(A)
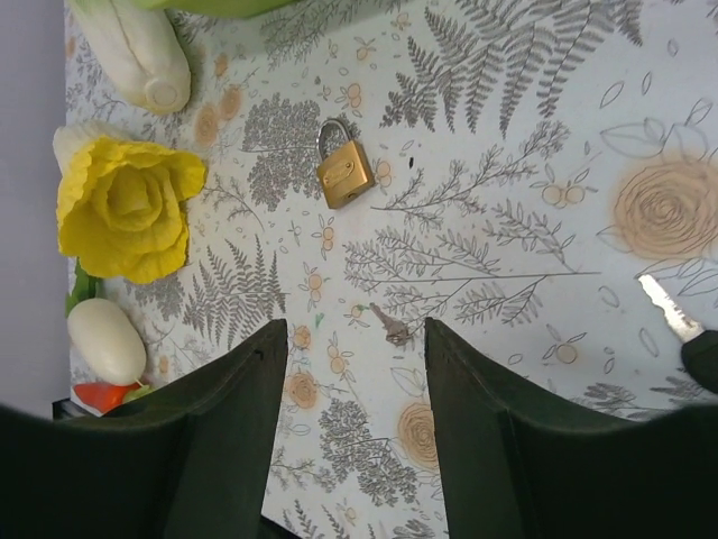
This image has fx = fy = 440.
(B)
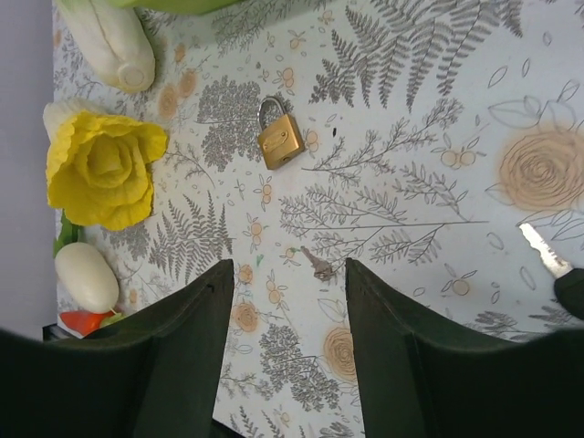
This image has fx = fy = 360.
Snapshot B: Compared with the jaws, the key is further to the right in the image.
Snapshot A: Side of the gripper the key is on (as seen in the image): right
